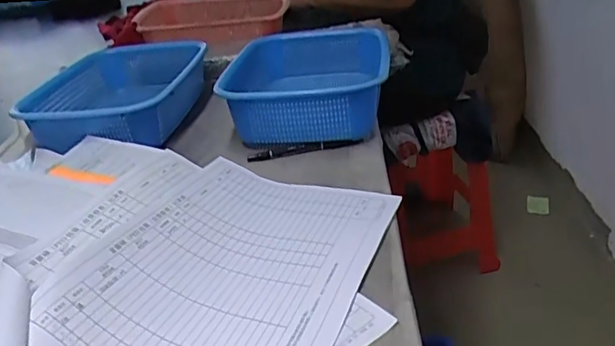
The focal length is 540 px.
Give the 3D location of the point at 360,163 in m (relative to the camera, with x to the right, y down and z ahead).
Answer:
(0.057, -0.010, 0.592)

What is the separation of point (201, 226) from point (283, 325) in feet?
0.452

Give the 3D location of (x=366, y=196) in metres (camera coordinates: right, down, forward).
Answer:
(0.059, 0.023, 0.537)

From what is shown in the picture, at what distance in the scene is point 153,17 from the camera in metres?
0.980

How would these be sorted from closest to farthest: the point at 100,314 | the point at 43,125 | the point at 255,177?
the point at 100,314 < the point at 255,177 < the point at 43,125

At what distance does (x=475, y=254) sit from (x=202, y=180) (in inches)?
42.72

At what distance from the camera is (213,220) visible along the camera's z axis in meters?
0.507

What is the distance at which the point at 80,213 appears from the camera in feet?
1.547

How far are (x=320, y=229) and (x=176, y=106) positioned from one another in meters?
0.303

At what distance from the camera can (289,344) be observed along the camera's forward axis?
38.3 centimetres

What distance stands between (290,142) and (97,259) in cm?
27.4

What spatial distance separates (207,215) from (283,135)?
15.7 centimetres

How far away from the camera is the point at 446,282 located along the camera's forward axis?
4.702 feet

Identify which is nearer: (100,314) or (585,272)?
(100,314)

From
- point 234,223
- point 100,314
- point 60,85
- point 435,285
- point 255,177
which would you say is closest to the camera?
point 100,314

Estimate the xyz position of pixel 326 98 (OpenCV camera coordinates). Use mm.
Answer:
(20, -81, 587)

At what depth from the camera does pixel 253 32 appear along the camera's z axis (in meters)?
0.918

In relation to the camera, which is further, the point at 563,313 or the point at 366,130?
the point at 563,313

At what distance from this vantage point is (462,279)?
1464 mm

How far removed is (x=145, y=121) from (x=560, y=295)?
1.265 metres

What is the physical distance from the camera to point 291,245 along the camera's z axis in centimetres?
47.9

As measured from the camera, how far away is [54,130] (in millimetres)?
652
